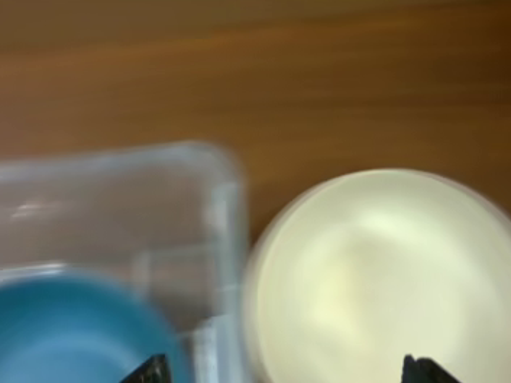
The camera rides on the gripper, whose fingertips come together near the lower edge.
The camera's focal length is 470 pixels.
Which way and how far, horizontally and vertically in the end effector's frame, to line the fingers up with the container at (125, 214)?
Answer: Left 12.8 centimeters, down 7.7 centimeters
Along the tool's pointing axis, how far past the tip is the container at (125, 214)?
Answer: Approximately 23.4 centimeters
